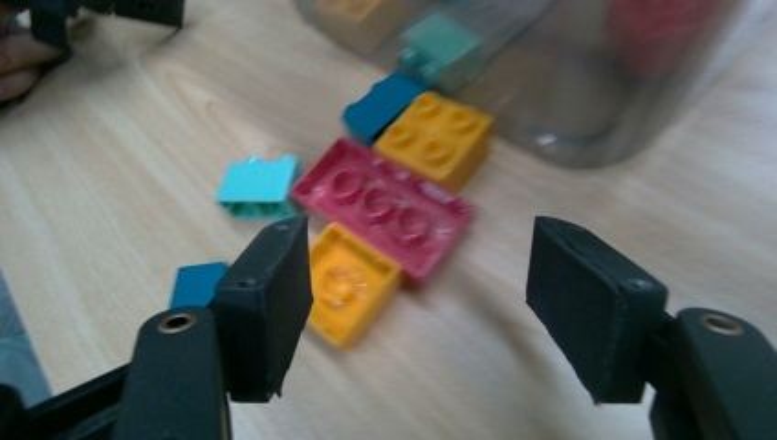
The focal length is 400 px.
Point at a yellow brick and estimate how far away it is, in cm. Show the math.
Pixel: (435, 142)
Edge pixels: (399, 117), (483, 159)
Size in pixels = sqrt((483 - 399)^2 + (159 - 117)^2) = 94 px
Physical size: about 3.5 cm
Distance = focal length * physical size / size in pixels = 400 * 3.5 / 94 = 14.9 cm
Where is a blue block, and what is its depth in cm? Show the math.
Pixel: (372, 112)
Edge pixels: (351, 134), (405, 78)
Size in pixels = sqrt((405 - 351)^2 + (134 - 78)^2) = 78 px
Physical size: about 3.4 cm
Distance = focal length * physical size / size in pixels = 400 * 3.4 / 78 = 17.4 cm
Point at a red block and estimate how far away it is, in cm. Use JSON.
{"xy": [404, 215], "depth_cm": 14.1}
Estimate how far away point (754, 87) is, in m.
0.147
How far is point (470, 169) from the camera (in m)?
0.150
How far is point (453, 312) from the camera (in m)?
0.131
